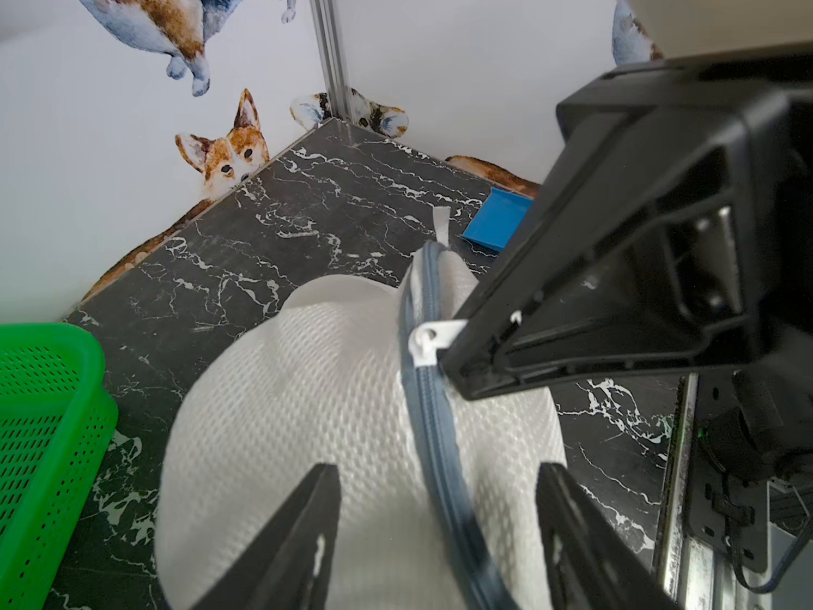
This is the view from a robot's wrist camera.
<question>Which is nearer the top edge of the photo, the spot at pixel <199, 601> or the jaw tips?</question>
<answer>the jaw tips</answer>
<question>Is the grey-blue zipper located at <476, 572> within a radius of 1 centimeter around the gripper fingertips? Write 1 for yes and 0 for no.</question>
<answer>0</answer>
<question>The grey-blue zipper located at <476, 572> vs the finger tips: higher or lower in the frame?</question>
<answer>lower</answer>
